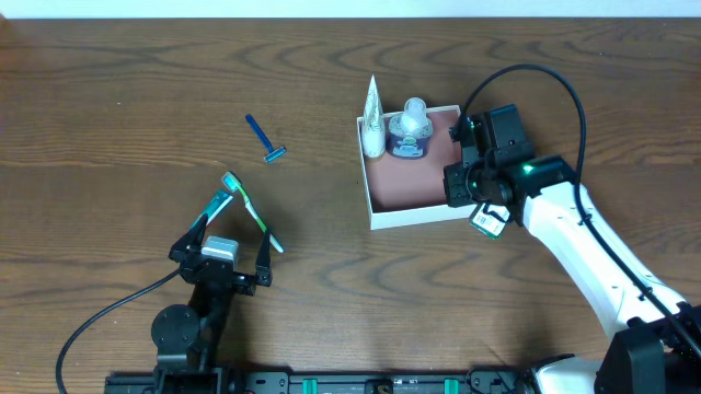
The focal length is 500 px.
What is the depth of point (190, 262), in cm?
68.8
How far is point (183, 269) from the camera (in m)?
0.684
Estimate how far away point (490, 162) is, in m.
0.706
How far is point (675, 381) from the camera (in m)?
0.442
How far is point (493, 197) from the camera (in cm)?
61.2
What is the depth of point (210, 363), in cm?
70.8
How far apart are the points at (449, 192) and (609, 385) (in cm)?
35.0
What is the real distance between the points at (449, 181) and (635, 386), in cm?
38.5
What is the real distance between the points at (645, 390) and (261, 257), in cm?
48.0
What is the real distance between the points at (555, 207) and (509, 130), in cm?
13.4
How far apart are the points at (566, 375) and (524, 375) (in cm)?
13.3
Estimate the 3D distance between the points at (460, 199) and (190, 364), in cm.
43.3
